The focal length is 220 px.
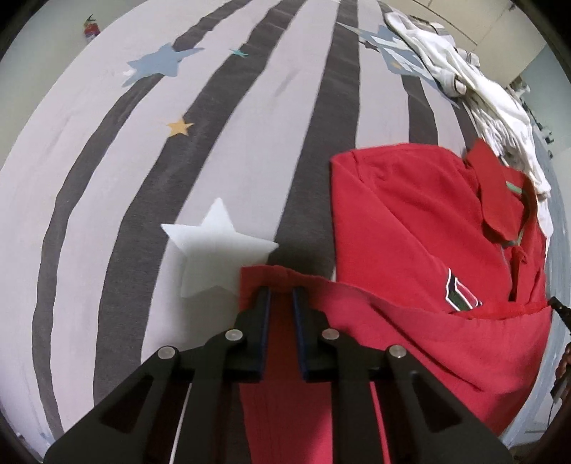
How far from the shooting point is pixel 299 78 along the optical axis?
160 millimetres

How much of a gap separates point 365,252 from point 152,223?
0.132m

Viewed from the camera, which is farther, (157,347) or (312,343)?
(157,347)

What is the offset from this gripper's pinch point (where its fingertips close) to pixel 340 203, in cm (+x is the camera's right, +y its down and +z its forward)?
(3.8, -5.2, 0.1)

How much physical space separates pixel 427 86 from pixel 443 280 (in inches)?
10.15

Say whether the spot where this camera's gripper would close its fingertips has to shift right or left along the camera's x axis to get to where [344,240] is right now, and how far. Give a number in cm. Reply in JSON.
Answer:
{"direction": "right", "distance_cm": 3.9}

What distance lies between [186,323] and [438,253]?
0.177 m

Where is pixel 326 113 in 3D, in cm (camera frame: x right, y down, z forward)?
(3.7, -9.4, 15.3)

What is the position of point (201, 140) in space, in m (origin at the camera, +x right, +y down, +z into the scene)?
(-0.055, -0.063, 0.135)

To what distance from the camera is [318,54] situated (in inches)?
6.90

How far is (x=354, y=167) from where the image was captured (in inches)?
5.49

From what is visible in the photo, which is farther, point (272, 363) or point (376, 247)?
point (376, 247)

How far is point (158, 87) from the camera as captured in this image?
14.4cm

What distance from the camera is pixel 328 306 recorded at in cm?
11.4

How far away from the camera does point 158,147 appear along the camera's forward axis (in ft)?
0.427

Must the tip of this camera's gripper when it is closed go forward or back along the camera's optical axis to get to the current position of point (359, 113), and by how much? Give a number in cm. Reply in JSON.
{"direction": "forward", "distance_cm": 2.8}

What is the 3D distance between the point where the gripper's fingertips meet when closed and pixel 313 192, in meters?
0.063

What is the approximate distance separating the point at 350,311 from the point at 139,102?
234mm

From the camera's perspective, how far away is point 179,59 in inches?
6.14

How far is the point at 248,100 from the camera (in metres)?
0.147

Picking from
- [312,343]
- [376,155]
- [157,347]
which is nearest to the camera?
[312,343]

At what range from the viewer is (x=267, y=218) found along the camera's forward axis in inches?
5.02

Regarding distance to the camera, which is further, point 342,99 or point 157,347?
point 342,99

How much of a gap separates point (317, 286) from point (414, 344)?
0.275ft

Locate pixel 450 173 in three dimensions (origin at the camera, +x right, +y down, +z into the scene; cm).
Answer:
(15.0, -5.1, 14.3)

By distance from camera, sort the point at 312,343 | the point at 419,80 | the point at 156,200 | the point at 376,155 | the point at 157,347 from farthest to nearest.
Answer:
the point at 419,80
the point at 376,155
the point at 156,200
the point at 157,347
the point at 312,343

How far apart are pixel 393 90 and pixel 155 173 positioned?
0.244m
